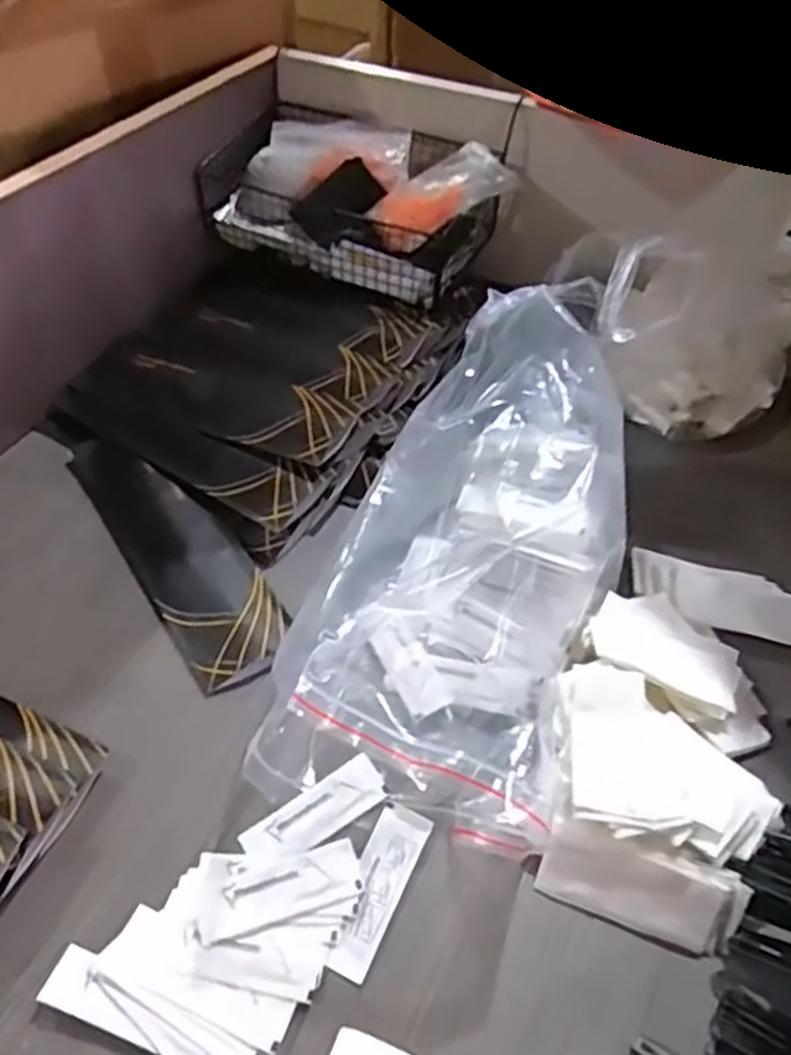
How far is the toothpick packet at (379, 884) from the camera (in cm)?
45.4
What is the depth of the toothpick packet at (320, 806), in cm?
47.9
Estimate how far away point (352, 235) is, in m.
0.743
